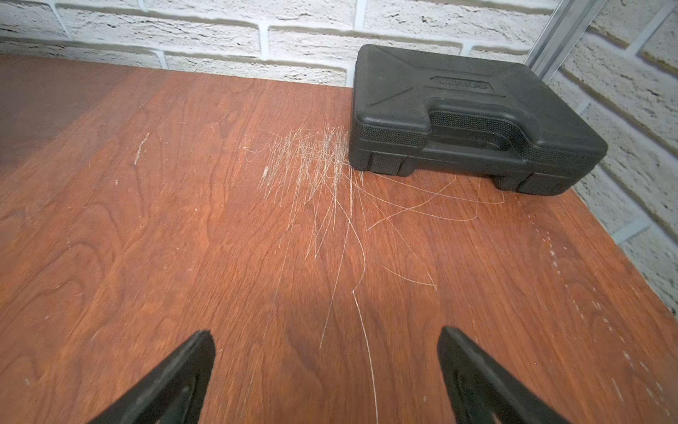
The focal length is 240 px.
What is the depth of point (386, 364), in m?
0.16
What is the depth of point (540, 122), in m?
0.24
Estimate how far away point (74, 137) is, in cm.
27.4
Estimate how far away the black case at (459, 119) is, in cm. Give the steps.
Actual span ~ 24.8 cm
Edge pixels: (352, 105), (602, 139)
Span in the image = sqrt((602 - 352)**2 + (139 - 105)**2) = 252 px
Distance = focal length * actual span / span in the image = 240 * 24.8 / 252 = 23.6 cm
